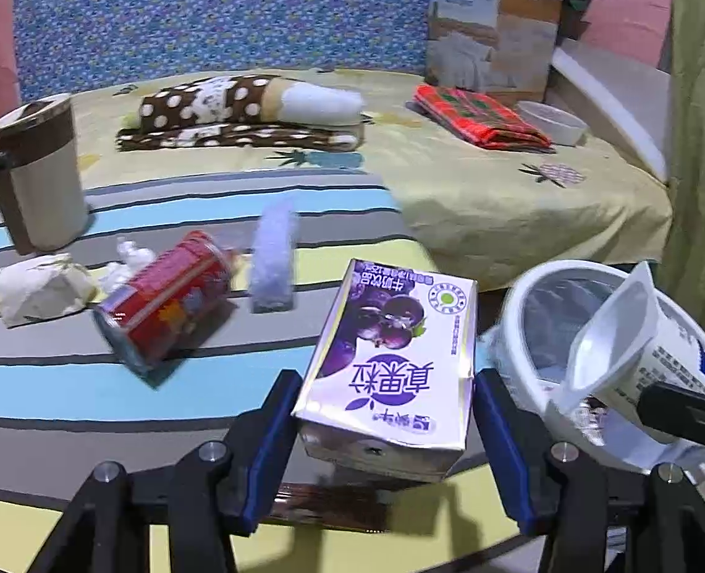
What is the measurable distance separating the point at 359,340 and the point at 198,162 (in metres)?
0.604

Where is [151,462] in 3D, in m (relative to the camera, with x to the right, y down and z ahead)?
(-0.108, 0.092, 0.166)

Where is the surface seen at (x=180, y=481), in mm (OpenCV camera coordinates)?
(-37, 41, 67)

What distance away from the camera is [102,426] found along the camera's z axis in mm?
175

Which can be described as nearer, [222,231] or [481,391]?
[481,391]

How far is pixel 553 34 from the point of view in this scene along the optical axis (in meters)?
0.952

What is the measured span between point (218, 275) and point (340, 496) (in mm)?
149

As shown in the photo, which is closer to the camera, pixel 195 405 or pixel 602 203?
pixel 195 405

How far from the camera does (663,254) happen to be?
28.84 inches

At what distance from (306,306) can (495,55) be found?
1.117m

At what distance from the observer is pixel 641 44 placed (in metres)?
0.755

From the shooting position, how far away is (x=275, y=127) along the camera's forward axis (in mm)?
683

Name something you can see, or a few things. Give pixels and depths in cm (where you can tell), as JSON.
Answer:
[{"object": "white yogurt cup", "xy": [627, 342]}, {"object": "white bin", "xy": [522, 311]}, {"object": "purple milk carton", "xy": [389, 367], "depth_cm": 11.6}, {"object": "striped cloth", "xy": [52, 392]}, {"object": "beige mug", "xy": [40, 175]}, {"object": "red can", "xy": [170, 299], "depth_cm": 20.1}]

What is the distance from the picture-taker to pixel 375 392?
0.109 meters

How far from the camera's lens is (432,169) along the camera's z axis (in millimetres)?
651

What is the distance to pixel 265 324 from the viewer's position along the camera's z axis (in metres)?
0.250

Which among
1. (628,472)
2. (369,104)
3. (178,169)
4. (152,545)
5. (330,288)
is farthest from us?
(369,104)

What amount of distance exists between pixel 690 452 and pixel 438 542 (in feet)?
0.805
